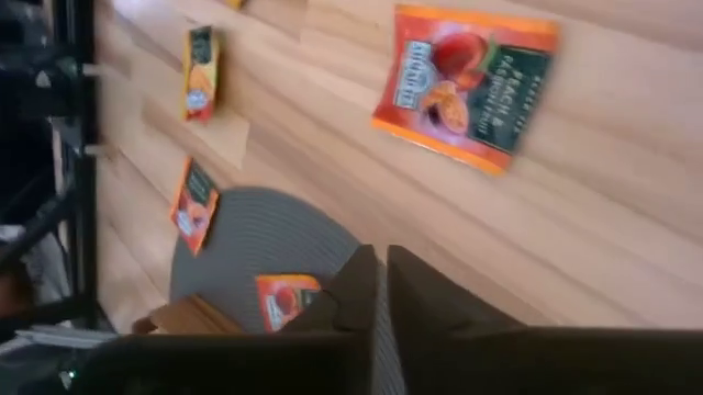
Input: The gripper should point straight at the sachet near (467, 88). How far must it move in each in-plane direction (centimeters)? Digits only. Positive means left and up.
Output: [-4.5, +4.6]
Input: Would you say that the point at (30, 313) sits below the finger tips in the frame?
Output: yes
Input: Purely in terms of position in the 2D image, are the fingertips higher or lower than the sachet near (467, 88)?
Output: lower
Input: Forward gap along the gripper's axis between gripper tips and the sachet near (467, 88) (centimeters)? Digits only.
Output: 7.8
